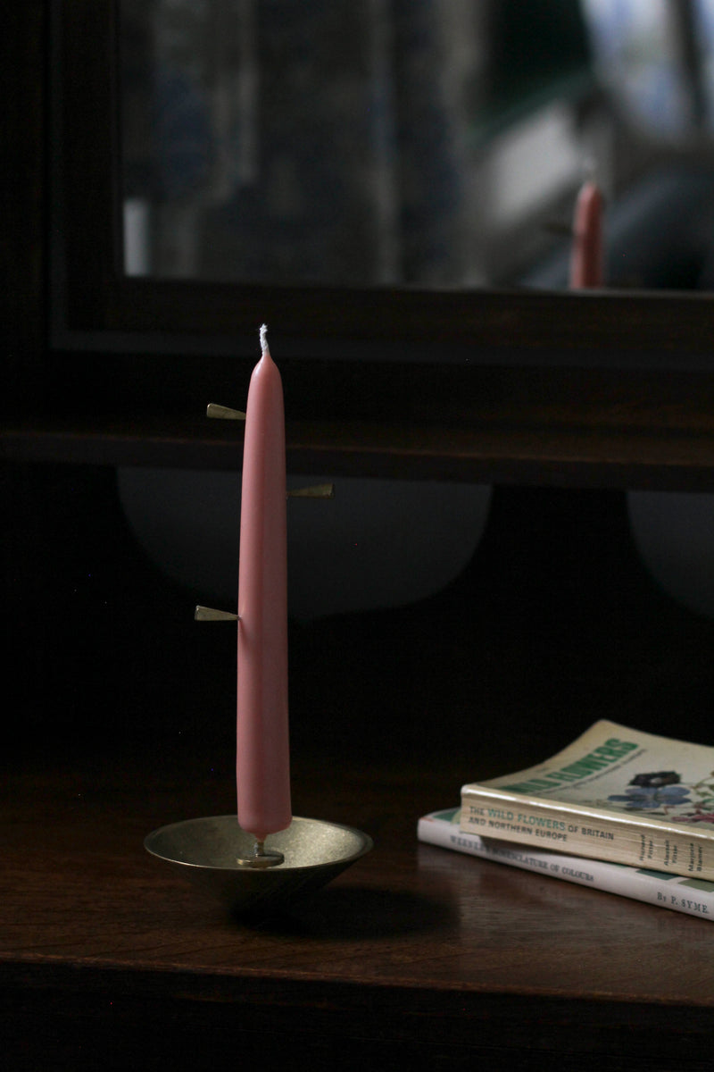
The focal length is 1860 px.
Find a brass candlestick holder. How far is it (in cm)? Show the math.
Position in the image: (242, 868)
Edge pixels: (145, 847), (369, 851)
Span in the image = sqrt((369 - 145)**2 + (851 - 847)**2) = 224 px
True span ~ 9.8 cm
Depth = focal length * true span / span in the image = 1860 * 9.8 / 224 = 81.4 cm
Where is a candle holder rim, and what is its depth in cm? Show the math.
Position in the image: (278, 868)
Edge pixels: (144, 845), (372, 847)
Span in the image = sqrt((372 - 144)**2 + (847 - 845)**2) = 228 px
True span ~ 10.0 cm
Depth = focal length * true span / span in the image = 1860 * 10.0 / 228 = 81.6 cm
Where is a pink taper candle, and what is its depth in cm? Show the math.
Position in the image: (262, 607)
Edge pixels: (262, 329), (262, 840)
Span in the image = 840 - 329 = 511 px
True span ~ 21.7 cm
Depth = focal length * true span / span in the image = 1860 * 21.7 / 511 = 79.0 cm
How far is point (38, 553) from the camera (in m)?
1.170
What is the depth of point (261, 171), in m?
1.138
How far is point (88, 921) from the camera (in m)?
0.816
